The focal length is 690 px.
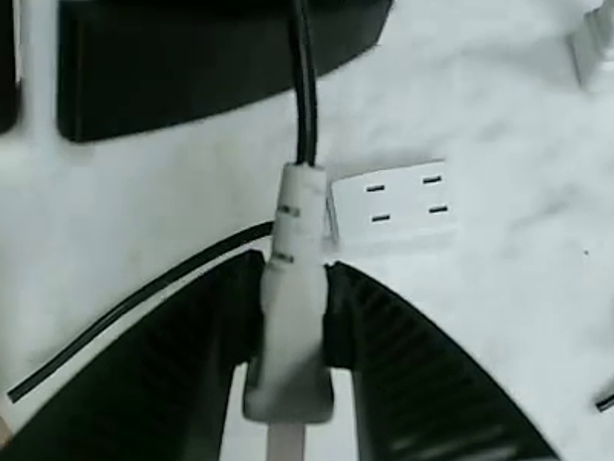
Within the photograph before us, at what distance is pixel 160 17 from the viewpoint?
4.19 inches

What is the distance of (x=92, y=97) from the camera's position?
104 mm

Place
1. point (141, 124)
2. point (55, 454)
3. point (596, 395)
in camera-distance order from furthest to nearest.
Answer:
1. point (596, 395)
2. point (141, 124)
3. point (55, 454)

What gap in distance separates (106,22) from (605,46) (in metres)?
0.240

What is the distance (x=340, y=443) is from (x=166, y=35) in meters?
0.183

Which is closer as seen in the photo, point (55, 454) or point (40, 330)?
point (55, 454)

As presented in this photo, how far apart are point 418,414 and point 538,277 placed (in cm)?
18.7

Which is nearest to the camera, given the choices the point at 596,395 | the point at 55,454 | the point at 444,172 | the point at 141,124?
the point at 55,454

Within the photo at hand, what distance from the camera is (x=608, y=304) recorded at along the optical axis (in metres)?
0.263

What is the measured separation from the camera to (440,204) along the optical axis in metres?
0.278

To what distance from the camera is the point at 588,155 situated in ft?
0.931

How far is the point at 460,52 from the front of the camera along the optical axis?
30.6cm

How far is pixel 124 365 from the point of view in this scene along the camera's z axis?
4.11 inches

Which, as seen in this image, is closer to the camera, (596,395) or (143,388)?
(143,388)

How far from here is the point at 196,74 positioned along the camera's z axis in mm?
116

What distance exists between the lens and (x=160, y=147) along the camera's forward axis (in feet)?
0.979

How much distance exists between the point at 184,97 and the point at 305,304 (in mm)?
43

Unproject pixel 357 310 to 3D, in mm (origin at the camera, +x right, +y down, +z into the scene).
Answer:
(9, 14, 124)

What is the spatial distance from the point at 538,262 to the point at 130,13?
0.682 feet

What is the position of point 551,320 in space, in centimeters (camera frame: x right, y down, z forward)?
(9.1, 3.3, 26.3)

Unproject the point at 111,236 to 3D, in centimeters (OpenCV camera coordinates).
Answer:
(-8.0, 0.2, 28.4)

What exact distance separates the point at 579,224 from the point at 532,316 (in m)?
0.043

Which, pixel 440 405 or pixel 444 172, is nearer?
pixel 440 405
